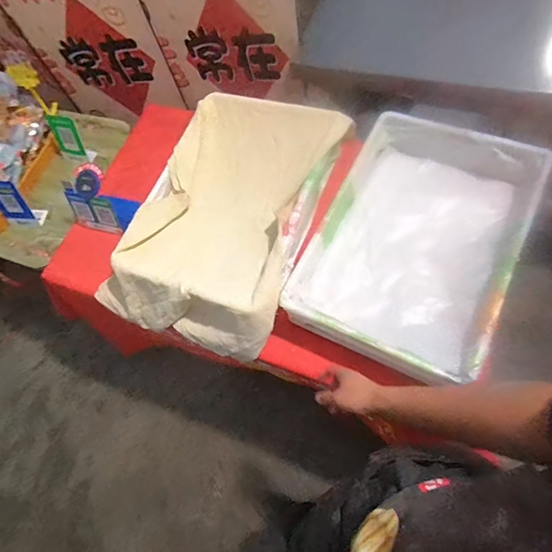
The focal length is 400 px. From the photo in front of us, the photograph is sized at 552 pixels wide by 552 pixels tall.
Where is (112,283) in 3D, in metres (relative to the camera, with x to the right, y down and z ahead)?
(-0.452, 0.021, 1.085)

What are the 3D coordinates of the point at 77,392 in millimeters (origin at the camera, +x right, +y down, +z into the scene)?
(-927, 542, 1805)

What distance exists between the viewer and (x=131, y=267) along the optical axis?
3.210 ft

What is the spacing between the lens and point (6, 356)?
1958 millimetres

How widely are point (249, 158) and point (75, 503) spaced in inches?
62.07

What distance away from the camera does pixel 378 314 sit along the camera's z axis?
3.112 ft

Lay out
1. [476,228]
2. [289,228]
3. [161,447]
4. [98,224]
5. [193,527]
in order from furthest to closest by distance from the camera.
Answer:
[161,447] > [193,527] > [98,224] > [476,228] > [289,228]

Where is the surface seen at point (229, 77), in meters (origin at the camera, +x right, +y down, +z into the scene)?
(-0.173, -0.733, 1.488)

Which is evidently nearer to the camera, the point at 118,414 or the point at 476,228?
the point at 476,228

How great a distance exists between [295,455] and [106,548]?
841 millimetres

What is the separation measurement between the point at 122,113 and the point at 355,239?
127.1 cm

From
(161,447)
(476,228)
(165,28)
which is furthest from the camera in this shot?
(161,447)

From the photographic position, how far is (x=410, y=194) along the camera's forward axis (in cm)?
106.3

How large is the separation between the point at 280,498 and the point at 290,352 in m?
0.849

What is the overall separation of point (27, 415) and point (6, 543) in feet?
1.666

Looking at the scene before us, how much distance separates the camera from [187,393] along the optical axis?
1.748m

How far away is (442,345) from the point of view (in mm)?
906

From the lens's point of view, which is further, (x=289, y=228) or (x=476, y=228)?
(x=476, y=228)

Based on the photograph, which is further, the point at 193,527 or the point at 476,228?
the point at 193,527

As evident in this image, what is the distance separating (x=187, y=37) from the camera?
137.7 centimetres

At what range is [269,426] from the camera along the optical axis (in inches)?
64.29

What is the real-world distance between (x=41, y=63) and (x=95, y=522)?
184.7 centimetres

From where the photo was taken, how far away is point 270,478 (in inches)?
59.79
